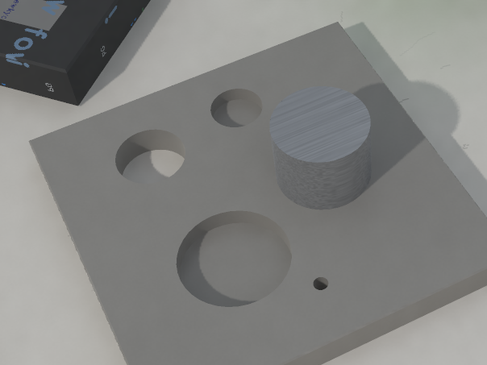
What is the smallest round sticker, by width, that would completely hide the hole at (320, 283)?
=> 0.4 cm
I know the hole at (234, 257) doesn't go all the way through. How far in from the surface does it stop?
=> 0.6 cm
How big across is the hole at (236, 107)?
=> 1.7 cm
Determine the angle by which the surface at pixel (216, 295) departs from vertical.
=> 90 deg
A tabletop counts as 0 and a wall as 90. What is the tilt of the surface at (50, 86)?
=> 90 deg
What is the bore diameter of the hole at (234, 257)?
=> 3.4 cm
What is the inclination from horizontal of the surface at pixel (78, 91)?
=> 90 deg
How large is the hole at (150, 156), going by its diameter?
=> 2.2 cm
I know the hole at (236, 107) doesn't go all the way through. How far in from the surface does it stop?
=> 0.5 cm
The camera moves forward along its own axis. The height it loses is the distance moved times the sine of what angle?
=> 51 deg
